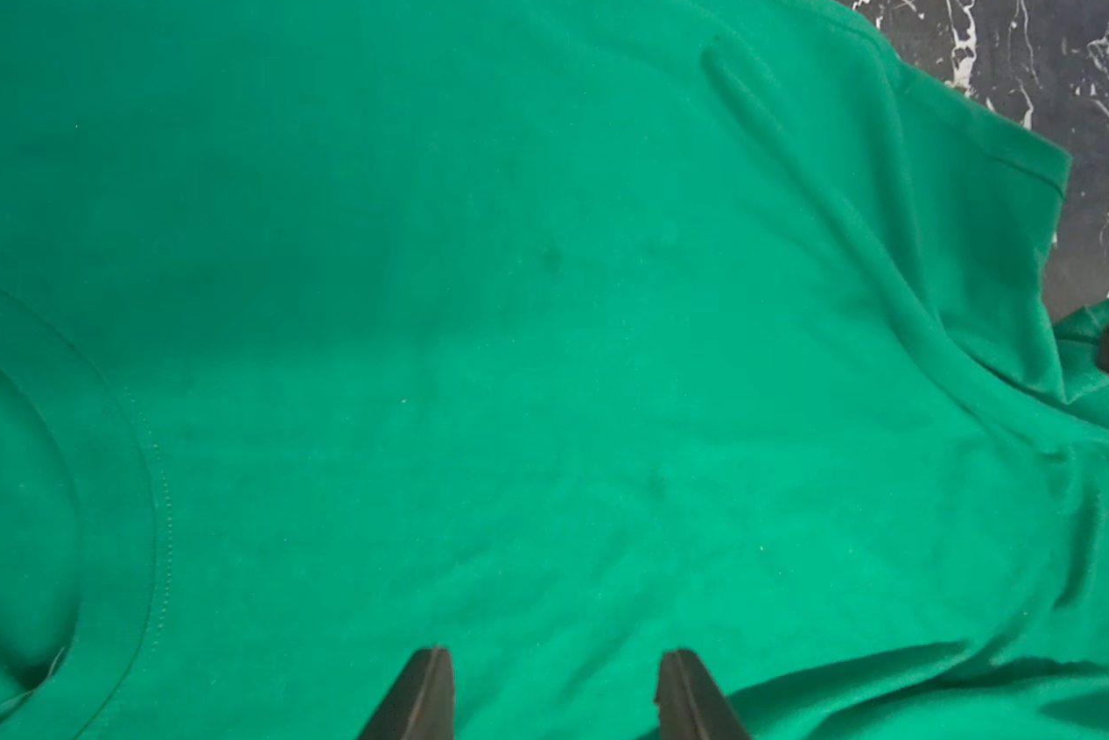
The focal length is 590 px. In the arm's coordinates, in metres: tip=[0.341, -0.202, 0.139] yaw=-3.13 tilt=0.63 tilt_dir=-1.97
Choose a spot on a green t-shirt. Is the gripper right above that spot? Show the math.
Green t-shirt: pixel (371, 267)
Spot straight below the gripper: (465, 533)
Gap right in the picture ≈ -0.035 m
Gap up in the picture ≈ 0.090 m
Picture right, in the arm's axes = (cos(yaw), sin(yaw)) = (cos(-3.13), sin(-3.13)) = (-1.000, -0.012)
Picture up, in the arm's axes = (-sin(yaw), cos(yaw)) = (0.012, -1.000)
Move = gap right × picture right + gap up × picture up = -0.035 × (-1.000, -0.012) + 0.090 × (0.012, -1.000) = (0.036, -0.090) m
Goal = tip + move = (0.341, -0.202) + (0.036, -0.090) = (0.377, -0.292) m
Distance to move = √(0.036² + (-0.090)²) = 0.097 m
Lined up (within 0.02 m)? 0.097 ≥ 0.02, so no
